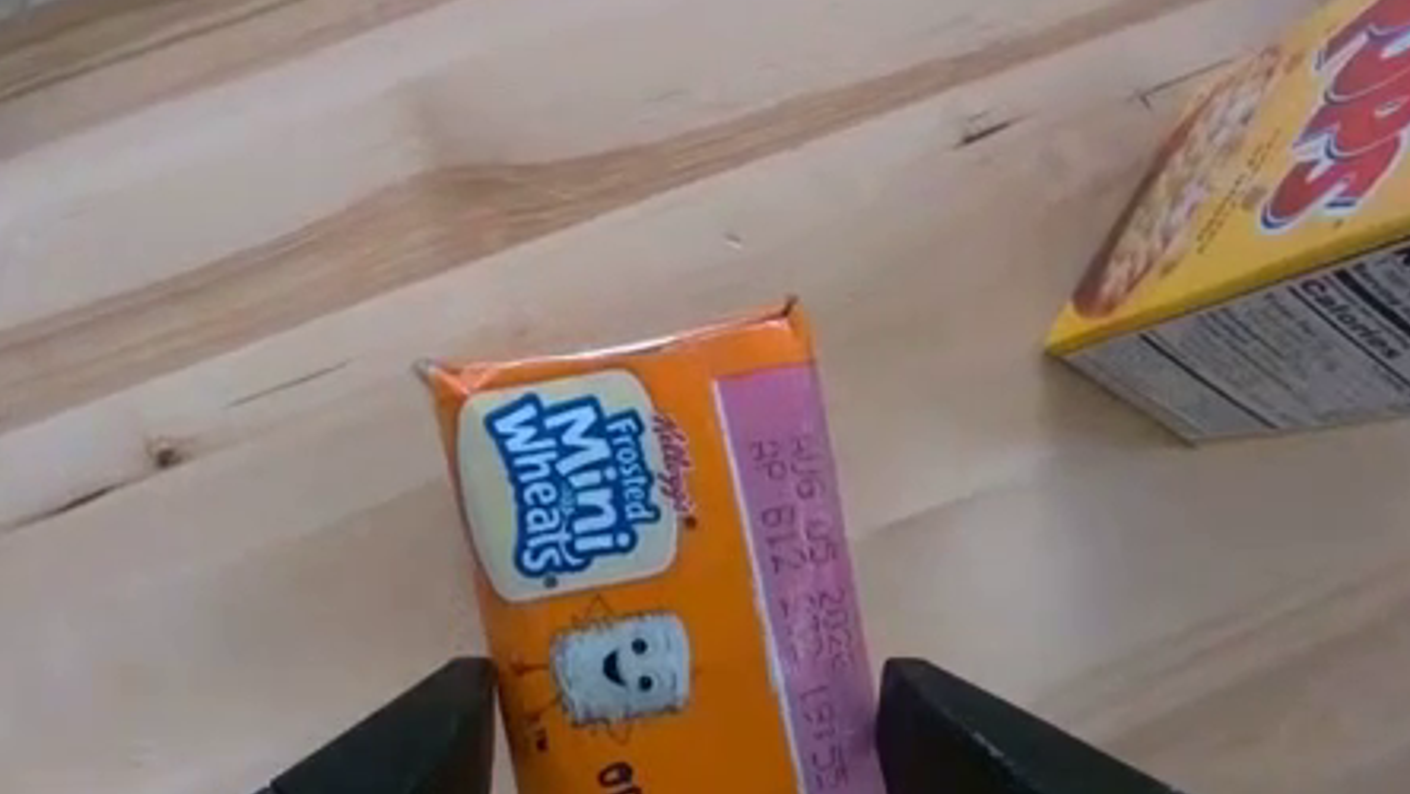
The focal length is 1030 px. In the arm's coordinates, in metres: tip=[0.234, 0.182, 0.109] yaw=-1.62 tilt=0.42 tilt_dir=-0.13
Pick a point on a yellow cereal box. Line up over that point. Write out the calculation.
Yellow cereal box: pixel (1351, 271)
Going straight down, the gripper lands at: (702, 709)
Offset right in the image ≈ 0.102 m
Offset up in the image ≈ 0.060 m
Image right, in the arm's axes = (cos(yaw), sin(yaw)) = (cos(-1.62), sin(-1.62)) = (-0.049, -0.999)
Image up, in the arm's axes = (-sin(yaw), cos(yaw)) = (0.999, -0.049)
Move = offset right · image right + offset up · image up = 0.102 · (-0.049, -0.999) + 0.060 · (0.999, -0.049) = (0.055, -0.105) m
Goal = tip + move = (0.234, 0.182) + (0.055, -0.105) = (0.289, 0.077) m
Length of the move = √(0.055² + (-0.105)²) = 0.119 m
Lined up before the move (within 0.02 m)? 0.119 ≥ 0.02, so no
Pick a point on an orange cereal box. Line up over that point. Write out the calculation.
Orange cereal box: pixel (639, 452)
Going straight down, the gripper lands at: (702, 709)
Offset right in the image ≈ -0.007 m
Offset up in the image ≈ 0.027 m
Image right, in the arm's axes = (cos(yaw), sin(yaw)) = (cos(-1.62), sin(-1.62)) = (-0.049, -0.999)
Image up, in the arm's axes = (-sin(yaw), cos(yaw)) = (0.999, -0.049)
Move = offset right · image right + offset up · image up = -0.007 · (-0.049, -0.999) + 0.027 · (0.999, -0.049) = (0.027, 0.006) m
Goal = tip + move = (0.234, 0.182) + (0.027, 0.006) = (0.261, 0.188) m
Length of the move = √(0.027² + 0.006²) = 0.028 m
Lined up before the move (within 0.02 m)? 0.028 ≥ 0.02, so no
